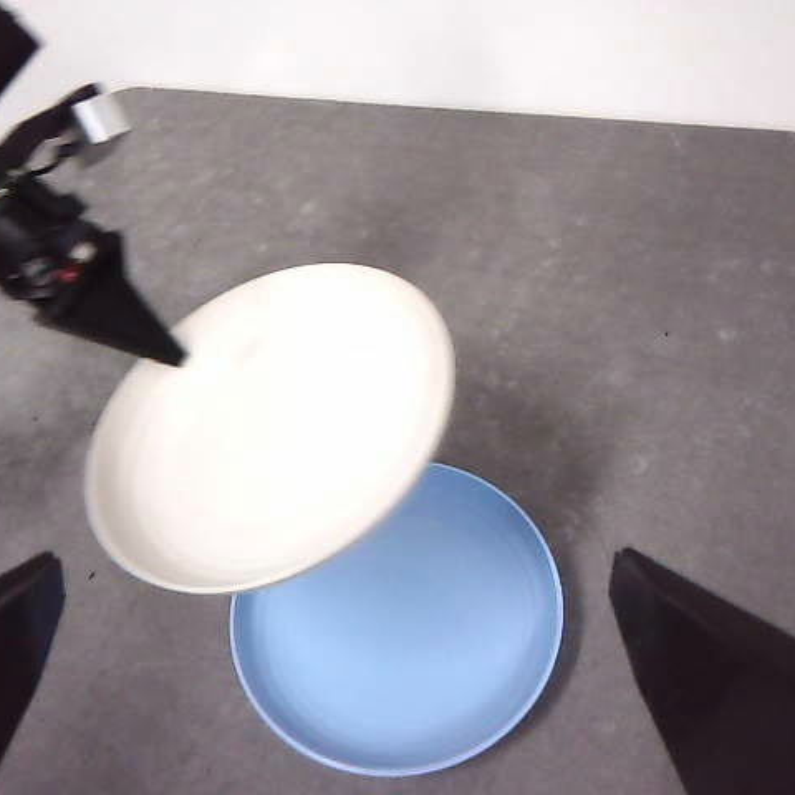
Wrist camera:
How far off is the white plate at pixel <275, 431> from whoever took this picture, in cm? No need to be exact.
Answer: 38 cm
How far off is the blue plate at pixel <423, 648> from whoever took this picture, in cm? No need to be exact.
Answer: 45 cm
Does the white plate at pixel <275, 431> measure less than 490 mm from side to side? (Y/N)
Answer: Y
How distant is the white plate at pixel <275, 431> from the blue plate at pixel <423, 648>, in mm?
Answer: 169 mm
